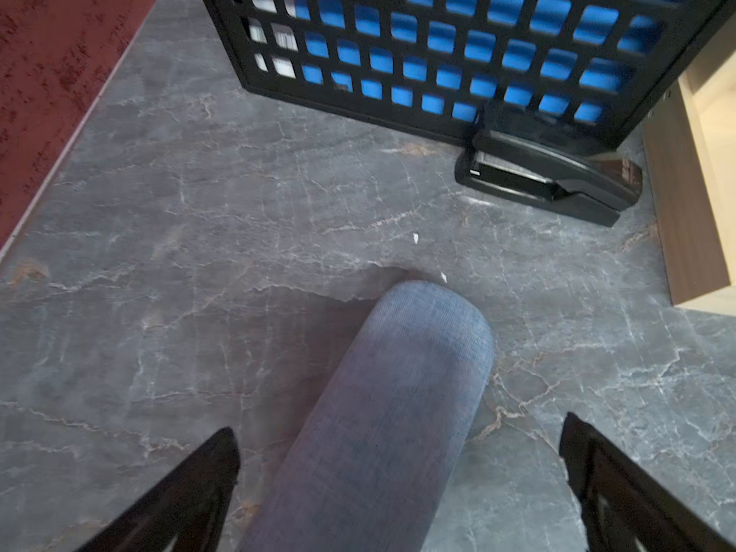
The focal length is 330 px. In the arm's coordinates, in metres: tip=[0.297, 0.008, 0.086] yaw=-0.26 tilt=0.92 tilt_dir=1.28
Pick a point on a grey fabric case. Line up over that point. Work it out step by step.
Grey fabric case: pixel (384, 410)
Going straight down, the gripper lands at: (400, 437)
Error right in the picture ≈ -0.007 m
Error up in the picture ≈ 0.010 m
Picture right, in the arm's axes = (cos(yaw), sin(yaw)) = (cos(-0.26), sin(-0.26)) = (0.966, -0.257)
Picture up, in the arm's axes = (-sin(yaw), cos(yaw)) = (0.257, 0.966)
Move = error right * picture right + error up * picture up = -0.007 * (0.966, -0.257) + 0.010 * (0.257, 0.966) = (-0.004, 0.011) m
New position = tip + move = (0.297, 0.008) + (-0.004, 0.011) = (0.293, 0.019) m
Distance to move = sqrt((-0.004)^2 + 0.011^2) = 0.012 m
Already lined up (within 0.02 m)? 0.012 < 0.02, so yes
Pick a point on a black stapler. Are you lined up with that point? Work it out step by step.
Black stapler: pixel (549, 184)
Going straight down, the gripper lands at: (400, 437)
Error right in the picture ≈ 0.092 m
Error up in the picture ≈ 0.129 m
Picture right, in the arm's axes = (cos(yaw), sin(yaw)) = (cos(-0.26), sin(-0.26)) = (0.966, -0.257)
Picture up, in the arm's axes = (-sin(yaw), cos(yaw)) = (0.257, 0.966)
Move = error right * picture right + error up * picture up = 0.092 * (0.966, -0.257) + 0.129 * (0.257, 0.966) = (0.122, 0.101) m
New position = tip + move = (0.297, 0.008) + (0.122, 0.101) = (0.419, 0.109) m
Distance to move = sqrt(0.122^2 + 0.101^2) = 0.158 m
Lined up (within 0.02 m)? 0.158 >= 0.02, so no
